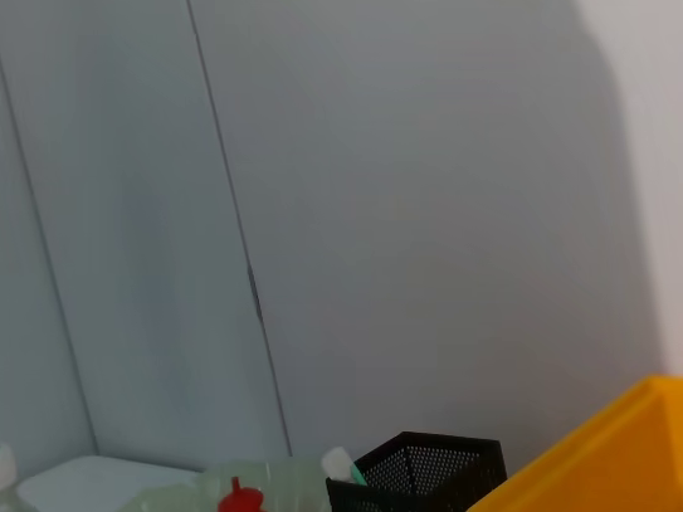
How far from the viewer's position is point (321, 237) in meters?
0.618

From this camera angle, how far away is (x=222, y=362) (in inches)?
29.71

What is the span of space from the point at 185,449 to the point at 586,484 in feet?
1.846

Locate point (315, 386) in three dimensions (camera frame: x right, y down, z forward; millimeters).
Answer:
(-23, 114, 665)

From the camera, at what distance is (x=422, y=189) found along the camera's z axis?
1.769 feet

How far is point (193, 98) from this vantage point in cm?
69.4

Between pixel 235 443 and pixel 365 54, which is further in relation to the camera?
pixel 235 443

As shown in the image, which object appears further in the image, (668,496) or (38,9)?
(38,9)

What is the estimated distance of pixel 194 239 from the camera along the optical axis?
2.433 ft

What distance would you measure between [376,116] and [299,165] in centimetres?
9.2

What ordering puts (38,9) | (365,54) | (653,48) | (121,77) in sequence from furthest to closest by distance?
(38,9) > (121,77) > (365,54) > (653,48)

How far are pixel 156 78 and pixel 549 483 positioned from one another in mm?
538

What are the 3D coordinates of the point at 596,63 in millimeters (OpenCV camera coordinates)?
(147, -111, 437)

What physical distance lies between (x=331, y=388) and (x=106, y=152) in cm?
36.6

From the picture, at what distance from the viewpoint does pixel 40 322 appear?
95.9 centimetres

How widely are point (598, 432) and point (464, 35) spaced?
0.260 meters

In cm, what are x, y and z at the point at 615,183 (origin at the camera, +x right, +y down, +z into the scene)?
(16.1, -4.3, 44.5)

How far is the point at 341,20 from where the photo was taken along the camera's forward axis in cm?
55.6

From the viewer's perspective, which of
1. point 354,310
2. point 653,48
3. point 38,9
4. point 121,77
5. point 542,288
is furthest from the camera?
point 38,9

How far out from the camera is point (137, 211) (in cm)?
80.0

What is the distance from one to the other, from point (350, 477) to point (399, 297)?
0.615ft

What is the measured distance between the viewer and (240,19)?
627mm

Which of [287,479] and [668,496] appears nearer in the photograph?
[668,496]
